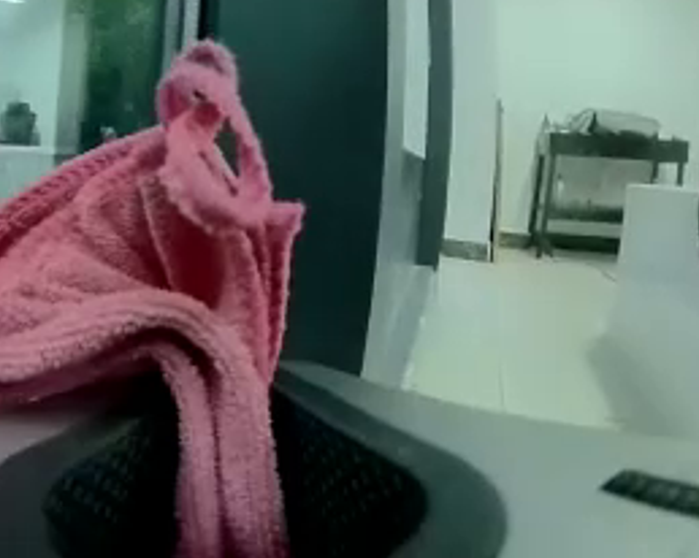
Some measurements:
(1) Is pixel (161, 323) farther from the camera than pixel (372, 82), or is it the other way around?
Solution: Pixel (372, 82).
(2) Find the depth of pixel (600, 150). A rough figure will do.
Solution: ~100 inches.
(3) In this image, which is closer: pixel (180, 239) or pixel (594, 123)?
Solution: Pixel (180, 239).
